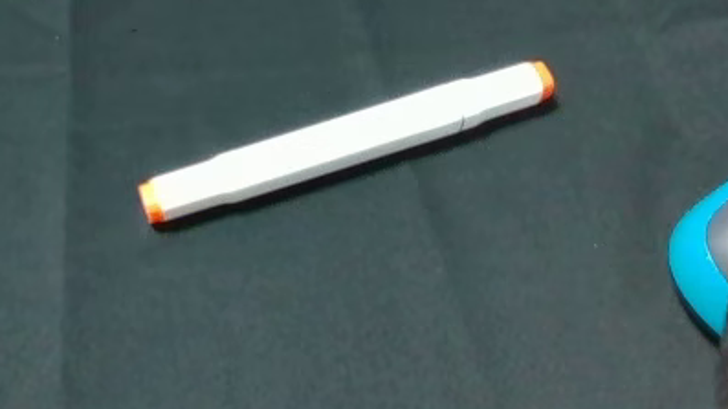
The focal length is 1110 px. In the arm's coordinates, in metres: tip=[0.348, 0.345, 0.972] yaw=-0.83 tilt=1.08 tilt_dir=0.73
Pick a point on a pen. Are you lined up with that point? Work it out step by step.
Pen: at (345, 145)
Where the gripper would land, going straight down: below the image
Offset right in the image ≈ 0.044 m
Offset up in the image ≈ 0.161 m
Image right, in the arm's axes = (cos(yaw), sin(yaw)) = (cos(-0.83), sin(-0.83)) = (0.675, -0.738)
Image up, in the arm's axes = (-sin(yaw), cos(yaw)) = (0.738, 0.675)
Move = offset right * image right + offset up * image up = 0.044 * (0.675, -0.738) + 0.161 * (0.738, 0.675) = (0.149, 0.076) m
Goal = tip + move = (0.348, 0.345) + (0.149, 0.076) = (0.497, 0.421) m
Distance to move = sqrt(0.149^2 + 0.076^2) = 0.167 m
Lined up (within 0.02 m)? 0.167 >= 0.02, so no
